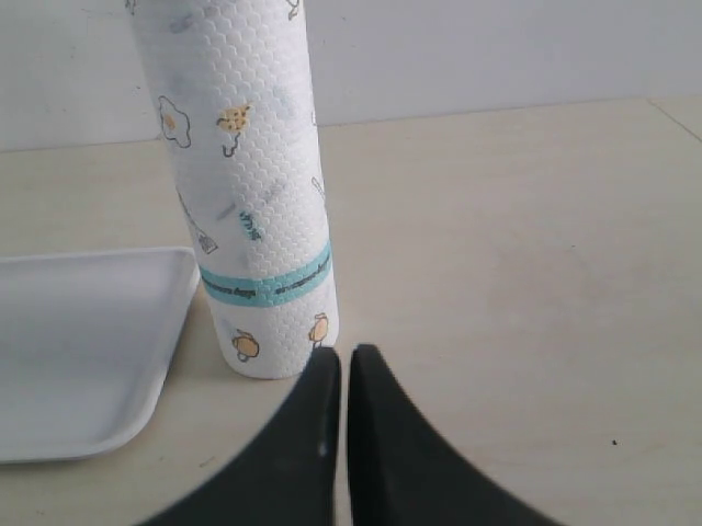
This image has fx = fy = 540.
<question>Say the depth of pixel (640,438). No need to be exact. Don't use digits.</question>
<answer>Twenty-nine centimetres</answer>
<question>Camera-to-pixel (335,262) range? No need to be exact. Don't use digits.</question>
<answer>Forty-five centimetres</answer>
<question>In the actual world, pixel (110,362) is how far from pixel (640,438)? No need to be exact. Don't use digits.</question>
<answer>Thirty-three centimetres</answer>
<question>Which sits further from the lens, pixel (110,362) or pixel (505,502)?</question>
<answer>Pixel (110,362)</answer>
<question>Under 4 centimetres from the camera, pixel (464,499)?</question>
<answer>No</answer>
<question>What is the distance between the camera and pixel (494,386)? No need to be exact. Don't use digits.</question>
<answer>Thirty-three centimetres</answer>
